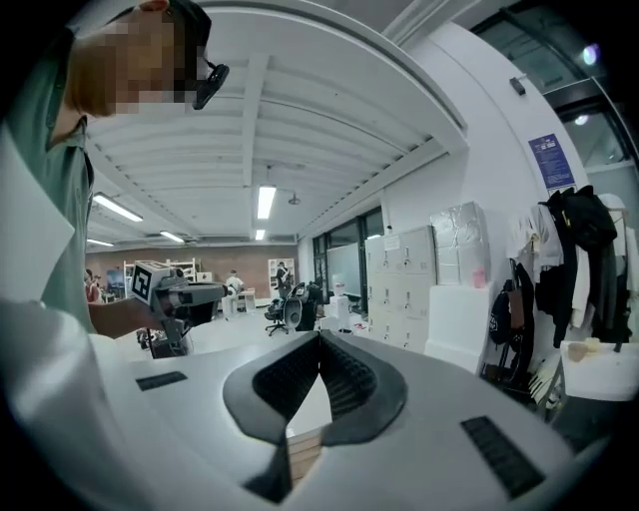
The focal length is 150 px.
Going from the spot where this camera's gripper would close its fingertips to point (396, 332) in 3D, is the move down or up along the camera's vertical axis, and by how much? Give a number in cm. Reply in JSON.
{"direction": "down", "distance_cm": 80.6}

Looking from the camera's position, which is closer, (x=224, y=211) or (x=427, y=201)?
(x=427, y=201)

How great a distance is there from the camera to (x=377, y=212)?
9.144 feet

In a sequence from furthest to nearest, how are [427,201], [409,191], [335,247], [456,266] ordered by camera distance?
1. [335,247]
2. [409,191]
3. [427,201]
4. [456,266]

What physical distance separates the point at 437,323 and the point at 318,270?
392.1 centimetres

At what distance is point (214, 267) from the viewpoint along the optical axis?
443.8cm

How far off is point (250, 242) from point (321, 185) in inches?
138.93

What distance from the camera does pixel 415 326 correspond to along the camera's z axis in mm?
1282

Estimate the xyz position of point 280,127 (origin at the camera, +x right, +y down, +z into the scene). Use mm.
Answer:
(-393, -1267, 1177)

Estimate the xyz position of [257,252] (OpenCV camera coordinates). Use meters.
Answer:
(-2.147, -0.168, 4.887)

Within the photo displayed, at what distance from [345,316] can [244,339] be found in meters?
2.235

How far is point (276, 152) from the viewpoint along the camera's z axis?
1533 mm

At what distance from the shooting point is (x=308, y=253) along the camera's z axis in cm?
477.7

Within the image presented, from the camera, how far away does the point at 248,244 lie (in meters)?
4.839

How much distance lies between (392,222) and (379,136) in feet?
3.807

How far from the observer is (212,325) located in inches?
135.09

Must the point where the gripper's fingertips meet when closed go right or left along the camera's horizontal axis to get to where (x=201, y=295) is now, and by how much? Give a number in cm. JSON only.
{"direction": "left", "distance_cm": 19.6}

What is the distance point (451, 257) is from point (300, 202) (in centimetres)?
198.0

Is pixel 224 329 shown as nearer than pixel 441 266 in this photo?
No

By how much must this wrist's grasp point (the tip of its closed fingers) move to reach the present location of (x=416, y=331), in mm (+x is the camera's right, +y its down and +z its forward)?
(968, 695, 1158)

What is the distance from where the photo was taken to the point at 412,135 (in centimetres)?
124.2

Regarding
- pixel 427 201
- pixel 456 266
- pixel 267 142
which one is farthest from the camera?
pixel 427 201

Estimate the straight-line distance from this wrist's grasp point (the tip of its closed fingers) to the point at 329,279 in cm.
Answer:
442.1

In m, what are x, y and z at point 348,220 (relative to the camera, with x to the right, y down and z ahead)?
(0.682, -0.884, 3.514)

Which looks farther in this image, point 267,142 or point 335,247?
point 335,247

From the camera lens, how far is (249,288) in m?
4.781

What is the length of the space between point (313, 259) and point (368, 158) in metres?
3.512
